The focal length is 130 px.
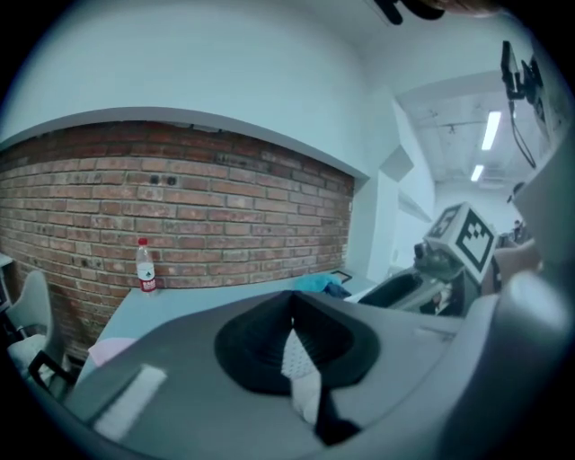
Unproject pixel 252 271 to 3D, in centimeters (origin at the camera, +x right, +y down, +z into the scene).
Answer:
(-17.8, 23.1, 61.8)

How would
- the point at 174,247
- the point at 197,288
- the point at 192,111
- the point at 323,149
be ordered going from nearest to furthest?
the point at 192,111, the point at 174,247, the point at 197,288, the point at 323,149

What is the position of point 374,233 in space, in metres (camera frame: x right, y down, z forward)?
(0.562, 0.062, 0.810)

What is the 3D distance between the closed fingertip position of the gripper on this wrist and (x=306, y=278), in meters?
0.604

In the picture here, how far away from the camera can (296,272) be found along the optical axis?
75.5 centimetres

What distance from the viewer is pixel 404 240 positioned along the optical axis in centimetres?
187.9

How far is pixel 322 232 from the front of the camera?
828 mm

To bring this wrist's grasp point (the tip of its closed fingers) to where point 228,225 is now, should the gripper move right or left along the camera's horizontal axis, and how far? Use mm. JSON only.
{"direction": "left", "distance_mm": 264}

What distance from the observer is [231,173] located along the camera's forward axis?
1.735 ft

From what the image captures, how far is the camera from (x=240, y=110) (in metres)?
0.385

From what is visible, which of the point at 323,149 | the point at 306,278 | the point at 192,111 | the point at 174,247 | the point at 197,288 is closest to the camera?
the point at 192,111

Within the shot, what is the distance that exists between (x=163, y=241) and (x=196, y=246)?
0.437 ft

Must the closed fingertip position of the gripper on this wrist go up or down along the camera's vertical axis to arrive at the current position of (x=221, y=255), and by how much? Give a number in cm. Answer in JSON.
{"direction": "down", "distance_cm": 8.4}

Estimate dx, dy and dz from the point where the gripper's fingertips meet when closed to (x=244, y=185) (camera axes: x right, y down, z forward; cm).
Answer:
(-20.1, -22.1, 45.4)

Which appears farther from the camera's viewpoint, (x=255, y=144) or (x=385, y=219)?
(x=385, y=219)

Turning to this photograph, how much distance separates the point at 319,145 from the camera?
0.576 metres

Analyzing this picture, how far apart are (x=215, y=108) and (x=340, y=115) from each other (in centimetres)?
67.6

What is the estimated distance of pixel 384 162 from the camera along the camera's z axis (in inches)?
29.47

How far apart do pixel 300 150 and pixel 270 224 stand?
384 millimetres

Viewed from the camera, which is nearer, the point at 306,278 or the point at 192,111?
the point at 192,111

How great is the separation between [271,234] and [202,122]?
1.838 feet

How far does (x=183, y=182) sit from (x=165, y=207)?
0.384 feet

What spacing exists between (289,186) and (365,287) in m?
0.686

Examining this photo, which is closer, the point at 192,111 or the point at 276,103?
the point at 192,111

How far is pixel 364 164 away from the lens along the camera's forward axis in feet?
2.576

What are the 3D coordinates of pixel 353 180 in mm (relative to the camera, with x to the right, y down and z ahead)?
(488, -331, 945)

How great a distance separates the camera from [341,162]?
67.5cm
